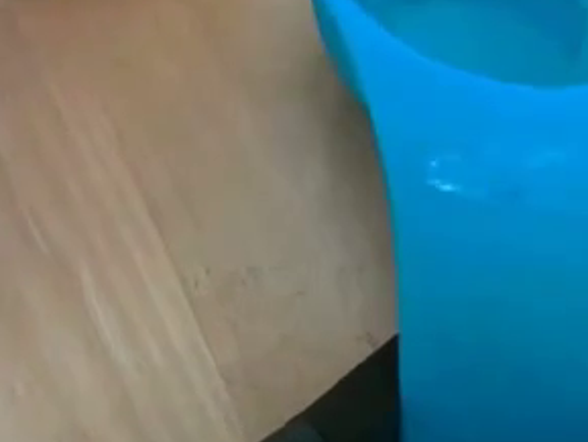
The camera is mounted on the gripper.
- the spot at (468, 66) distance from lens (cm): 12
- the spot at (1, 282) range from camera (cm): 12
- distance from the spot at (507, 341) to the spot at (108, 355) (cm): 7
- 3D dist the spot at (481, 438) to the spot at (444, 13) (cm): 8
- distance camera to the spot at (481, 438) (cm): 8
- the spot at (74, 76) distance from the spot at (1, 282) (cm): 4
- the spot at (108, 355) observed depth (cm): 12
